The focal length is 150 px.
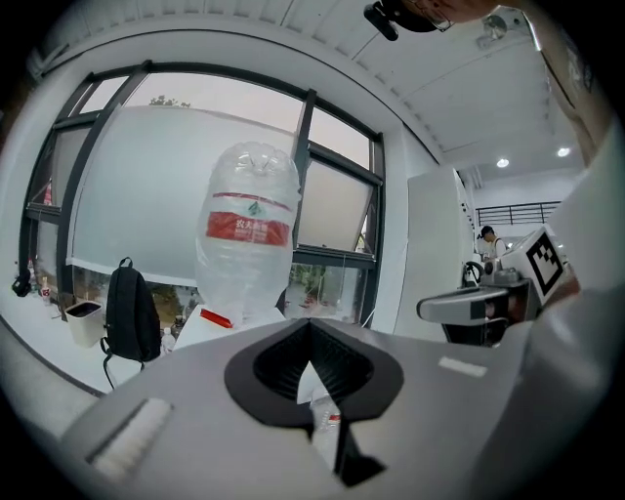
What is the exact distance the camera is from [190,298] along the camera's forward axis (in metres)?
0.840

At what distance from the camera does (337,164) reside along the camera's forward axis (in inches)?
45.88

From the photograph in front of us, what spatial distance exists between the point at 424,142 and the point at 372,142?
0.796 metres

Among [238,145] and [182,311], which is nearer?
[238,145]

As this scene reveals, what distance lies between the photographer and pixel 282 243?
354 mm

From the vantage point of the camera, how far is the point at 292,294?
1149 mm

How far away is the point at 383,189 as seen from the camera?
4.507 feet

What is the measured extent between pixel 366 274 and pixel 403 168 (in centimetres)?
112.0

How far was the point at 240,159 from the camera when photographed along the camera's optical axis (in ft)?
0.955

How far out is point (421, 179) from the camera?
1.026 m

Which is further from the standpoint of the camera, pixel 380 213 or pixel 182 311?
pixel 380 213

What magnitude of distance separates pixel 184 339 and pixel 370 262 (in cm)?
136.5

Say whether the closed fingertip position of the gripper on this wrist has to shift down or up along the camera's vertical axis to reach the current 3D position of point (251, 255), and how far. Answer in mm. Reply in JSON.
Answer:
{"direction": "up", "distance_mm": 38}

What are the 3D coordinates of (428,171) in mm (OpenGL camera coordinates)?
(1502, 975, -1456)

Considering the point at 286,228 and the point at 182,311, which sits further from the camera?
the point at 182,311

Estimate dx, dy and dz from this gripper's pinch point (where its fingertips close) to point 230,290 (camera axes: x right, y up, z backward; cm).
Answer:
(-17.2, -3.5, -16.9)

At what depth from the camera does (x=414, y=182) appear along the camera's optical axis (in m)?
1.086

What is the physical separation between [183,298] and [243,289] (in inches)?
37.82

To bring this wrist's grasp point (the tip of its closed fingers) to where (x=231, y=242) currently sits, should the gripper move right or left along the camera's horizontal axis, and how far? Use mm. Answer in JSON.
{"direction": "left", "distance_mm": 167}

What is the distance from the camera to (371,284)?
1350mm

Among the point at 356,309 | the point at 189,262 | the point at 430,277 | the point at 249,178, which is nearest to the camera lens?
the point at 249,178

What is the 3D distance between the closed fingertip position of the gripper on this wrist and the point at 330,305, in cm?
136.2

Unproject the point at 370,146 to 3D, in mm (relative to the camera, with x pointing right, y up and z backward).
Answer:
(726, 1212, -1495)

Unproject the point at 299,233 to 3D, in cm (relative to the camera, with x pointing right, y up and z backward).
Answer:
(-8.2, 10.7, -111.3)

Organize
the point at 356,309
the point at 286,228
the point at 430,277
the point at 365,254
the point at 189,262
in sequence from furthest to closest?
1. the point at 356,309
2. the point at 365,254
3. the point at 430,277
4. the point at 189,262
5. the point at 286,228

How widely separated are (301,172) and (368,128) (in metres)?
1.227

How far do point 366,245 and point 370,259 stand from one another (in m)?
0.186
